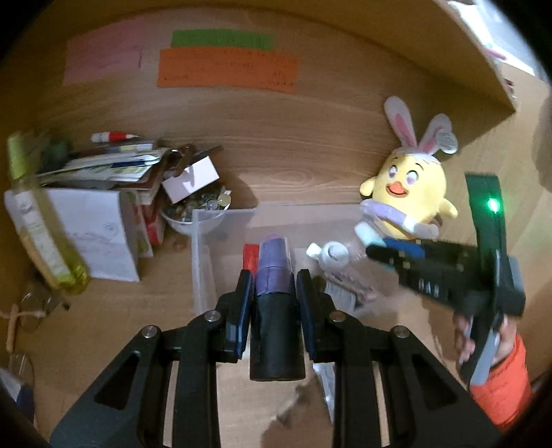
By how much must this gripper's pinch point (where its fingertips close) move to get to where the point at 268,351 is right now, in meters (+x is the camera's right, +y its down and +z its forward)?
(-0.003, 0.020, -0.051)

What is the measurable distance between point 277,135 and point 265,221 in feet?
0.495

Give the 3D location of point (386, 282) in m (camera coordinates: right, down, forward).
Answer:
(0.169, 0.090, 0.285)

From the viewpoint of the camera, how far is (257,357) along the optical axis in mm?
79

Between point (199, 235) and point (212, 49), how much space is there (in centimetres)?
25.6

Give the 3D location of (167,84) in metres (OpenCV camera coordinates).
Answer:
(-0.154, -0.197, 0.224)

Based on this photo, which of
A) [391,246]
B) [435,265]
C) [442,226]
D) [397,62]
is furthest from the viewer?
[442,226]

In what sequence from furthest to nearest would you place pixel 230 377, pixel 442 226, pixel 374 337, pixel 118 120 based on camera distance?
1. pixel 442 226
2. pixel 118 120
3. pixel 230 377
4. pixel 374 337

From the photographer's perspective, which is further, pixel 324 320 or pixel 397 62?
pixel 397 62

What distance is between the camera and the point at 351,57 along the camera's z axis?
0.256m

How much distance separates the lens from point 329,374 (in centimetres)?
17.1

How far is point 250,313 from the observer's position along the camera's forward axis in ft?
0.319

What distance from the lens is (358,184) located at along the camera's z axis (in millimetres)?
438

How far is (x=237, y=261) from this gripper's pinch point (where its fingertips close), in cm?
16.6

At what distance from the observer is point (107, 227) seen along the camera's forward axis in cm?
17.1

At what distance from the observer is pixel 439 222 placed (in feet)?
1.176

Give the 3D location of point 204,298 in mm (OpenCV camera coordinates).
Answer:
(-60, 62, 162)

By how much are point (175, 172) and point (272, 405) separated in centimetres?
27.3

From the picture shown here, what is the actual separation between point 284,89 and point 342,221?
227 millimetres

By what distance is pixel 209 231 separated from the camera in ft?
0.852

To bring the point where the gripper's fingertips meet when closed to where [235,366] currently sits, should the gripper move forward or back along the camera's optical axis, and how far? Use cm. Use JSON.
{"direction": "forward", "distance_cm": 4.6}

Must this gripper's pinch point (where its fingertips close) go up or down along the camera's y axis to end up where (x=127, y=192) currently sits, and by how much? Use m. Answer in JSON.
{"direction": "up", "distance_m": 0.069}

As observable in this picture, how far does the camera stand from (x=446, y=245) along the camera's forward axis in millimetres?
176

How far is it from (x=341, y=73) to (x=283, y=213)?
25.5cm

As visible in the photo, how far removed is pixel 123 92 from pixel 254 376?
359mm

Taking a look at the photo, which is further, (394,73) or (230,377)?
(394,73)

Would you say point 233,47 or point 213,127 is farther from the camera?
point 213,127
